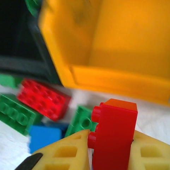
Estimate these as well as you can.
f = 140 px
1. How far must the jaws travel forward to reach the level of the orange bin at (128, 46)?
102mm
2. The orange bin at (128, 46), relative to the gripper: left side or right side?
right
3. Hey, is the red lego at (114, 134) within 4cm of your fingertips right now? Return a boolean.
true
